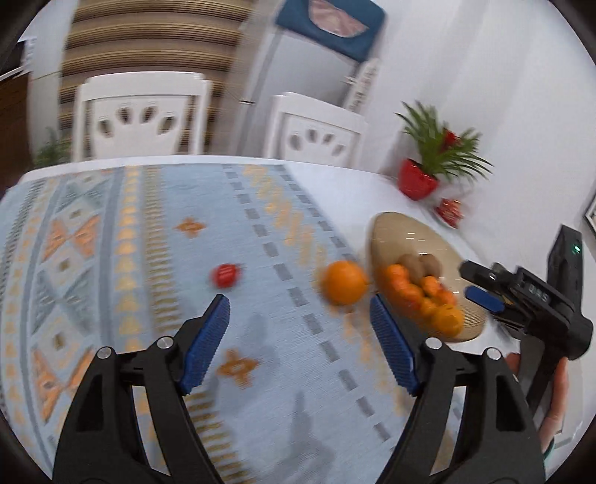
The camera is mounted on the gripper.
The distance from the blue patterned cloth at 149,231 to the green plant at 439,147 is 79 centimeters.
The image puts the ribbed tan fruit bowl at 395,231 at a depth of 40 centimeters.
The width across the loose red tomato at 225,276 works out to 3 centimeters.
